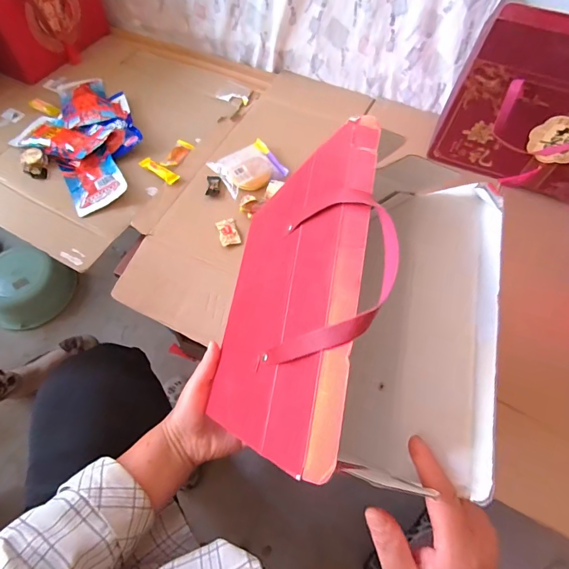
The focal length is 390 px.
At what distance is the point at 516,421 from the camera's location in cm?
60.3

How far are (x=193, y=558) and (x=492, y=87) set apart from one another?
72.6cm

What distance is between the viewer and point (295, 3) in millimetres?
726

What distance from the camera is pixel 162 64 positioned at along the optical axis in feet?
2.824

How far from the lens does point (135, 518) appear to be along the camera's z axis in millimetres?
391

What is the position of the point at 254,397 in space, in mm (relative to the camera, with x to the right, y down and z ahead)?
(-28, 96, 336)

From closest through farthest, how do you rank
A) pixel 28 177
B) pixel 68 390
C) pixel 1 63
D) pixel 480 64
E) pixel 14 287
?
pixel 68 390 → pixel 480 64 → pixel 28 177 → pixel 1 63 → pixel 14 287

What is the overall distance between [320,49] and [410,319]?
0.673m

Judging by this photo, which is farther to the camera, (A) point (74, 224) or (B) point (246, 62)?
(B) point (246, 62)

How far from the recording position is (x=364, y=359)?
38.2 centimetres

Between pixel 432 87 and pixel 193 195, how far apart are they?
0.516 meters

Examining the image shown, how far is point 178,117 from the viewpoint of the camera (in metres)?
0.752

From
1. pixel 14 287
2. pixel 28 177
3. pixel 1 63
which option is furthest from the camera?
pixel 14 287

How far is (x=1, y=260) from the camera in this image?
1.020 metres

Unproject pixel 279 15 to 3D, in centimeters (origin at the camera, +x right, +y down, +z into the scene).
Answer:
(-1.3, -54.9, 76.2)

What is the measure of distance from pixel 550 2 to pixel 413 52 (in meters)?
0.212

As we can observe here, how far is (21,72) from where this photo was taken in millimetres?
793

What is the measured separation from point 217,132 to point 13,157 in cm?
39.6

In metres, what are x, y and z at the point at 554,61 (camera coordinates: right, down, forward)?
(0.372, -0.312, 0.551)

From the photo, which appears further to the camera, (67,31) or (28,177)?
(67,31)

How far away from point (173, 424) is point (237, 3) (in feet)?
2.710

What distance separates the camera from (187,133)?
2.411 feet

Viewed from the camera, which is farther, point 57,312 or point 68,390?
point 57,312
